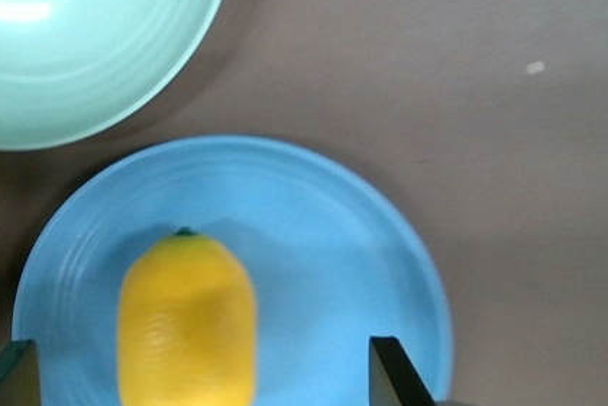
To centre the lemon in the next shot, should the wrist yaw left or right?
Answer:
Left.
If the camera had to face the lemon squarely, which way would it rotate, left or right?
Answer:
Left.
